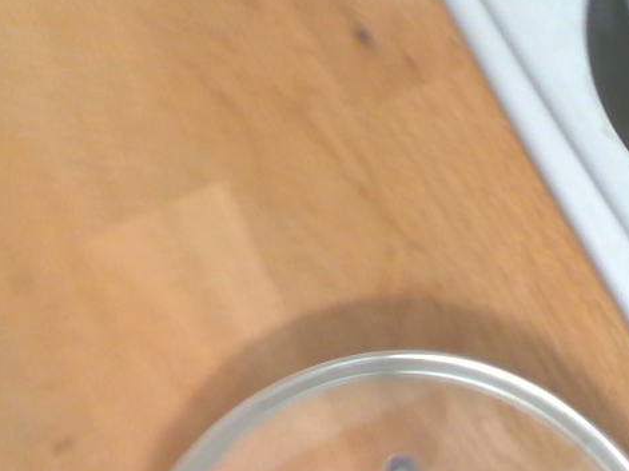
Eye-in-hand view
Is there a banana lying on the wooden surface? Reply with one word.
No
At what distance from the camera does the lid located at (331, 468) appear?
253 millimetres
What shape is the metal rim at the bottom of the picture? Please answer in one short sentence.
The metal rim is curved, like part of a circle.
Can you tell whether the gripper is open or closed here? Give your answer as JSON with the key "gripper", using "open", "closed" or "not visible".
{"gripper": "not visible"}
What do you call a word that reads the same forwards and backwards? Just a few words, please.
A palindrome
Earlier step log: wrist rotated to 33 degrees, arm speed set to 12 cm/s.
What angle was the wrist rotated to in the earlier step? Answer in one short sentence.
The wrist was rotated to 33 degrees.
